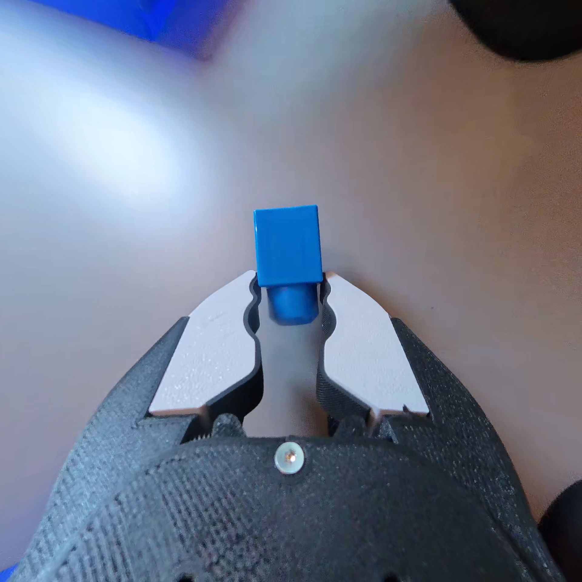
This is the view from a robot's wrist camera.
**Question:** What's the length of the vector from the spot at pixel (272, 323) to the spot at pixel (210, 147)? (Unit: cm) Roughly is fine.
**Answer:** 15

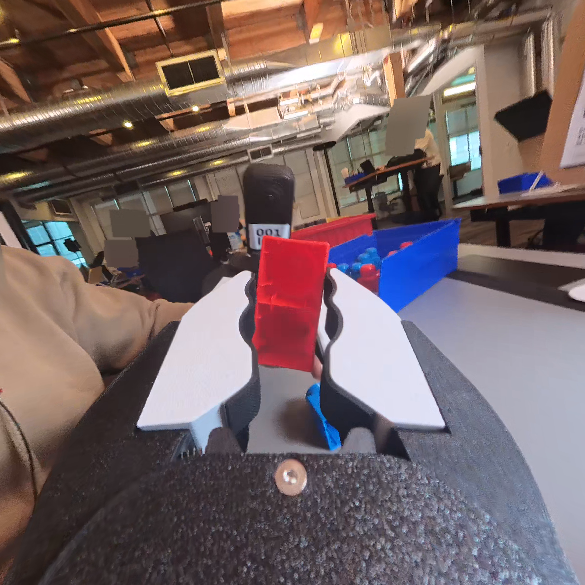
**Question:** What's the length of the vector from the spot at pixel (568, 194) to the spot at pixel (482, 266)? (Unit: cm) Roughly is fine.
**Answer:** 139

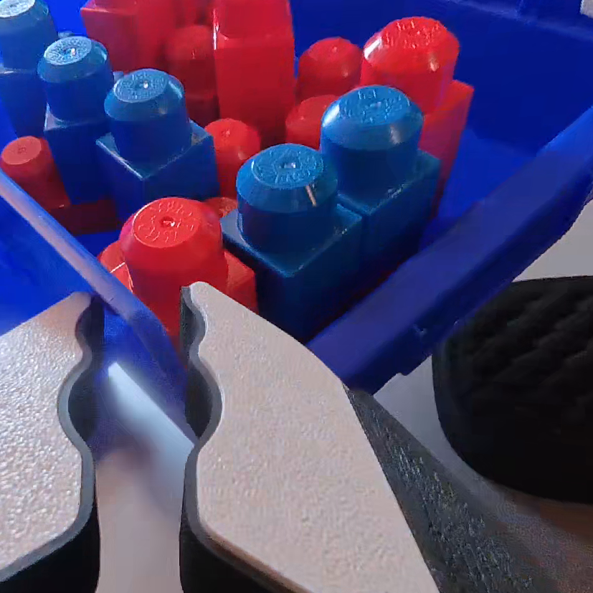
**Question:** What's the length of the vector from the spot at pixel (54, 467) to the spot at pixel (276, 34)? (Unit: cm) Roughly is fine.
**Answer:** 19

